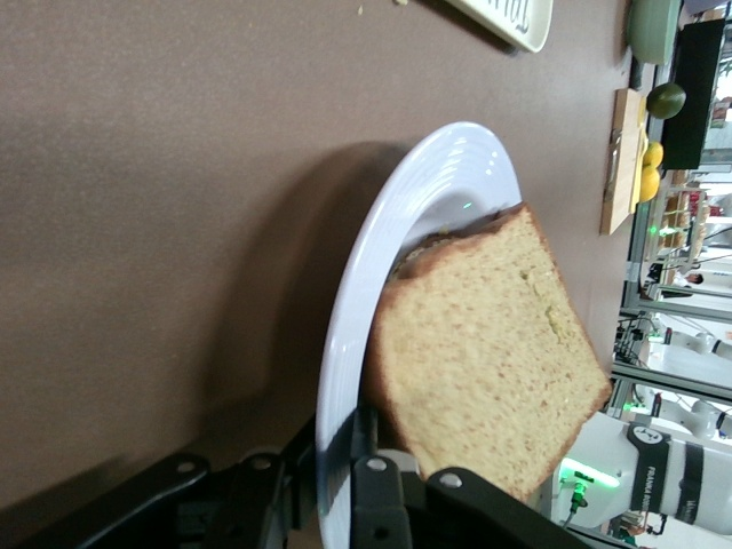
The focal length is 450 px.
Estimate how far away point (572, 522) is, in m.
0.685
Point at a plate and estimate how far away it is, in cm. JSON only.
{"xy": [455, 177], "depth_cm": 18.8}
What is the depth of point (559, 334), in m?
0.217
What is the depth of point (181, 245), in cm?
12.8
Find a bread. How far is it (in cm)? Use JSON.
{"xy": [484, 376], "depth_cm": 18.5}
